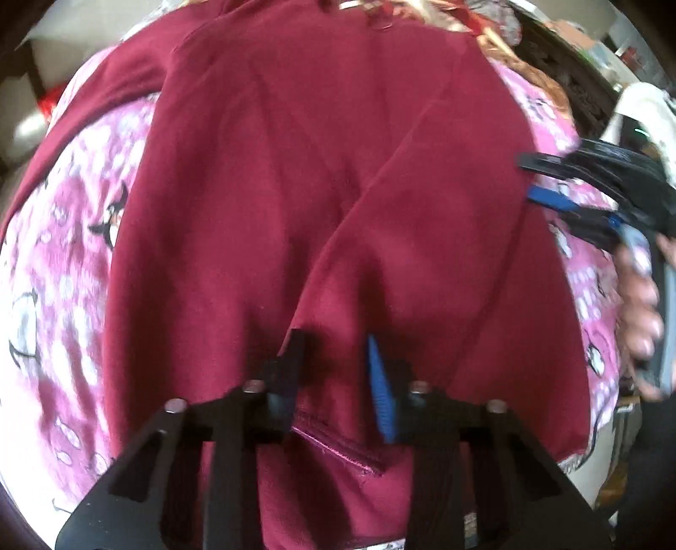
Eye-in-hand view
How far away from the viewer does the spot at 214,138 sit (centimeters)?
13.2 centimeters.

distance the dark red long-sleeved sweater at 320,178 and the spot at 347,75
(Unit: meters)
0.120 meters.

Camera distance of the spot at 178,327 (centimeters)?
10.8 centimeters.

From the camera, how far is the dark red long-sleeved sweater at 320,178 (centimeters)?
14.2 centimeters.

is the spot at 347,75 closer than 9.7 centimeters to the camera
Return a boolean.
False

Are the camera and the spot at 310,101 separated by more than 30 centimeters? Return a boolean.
False

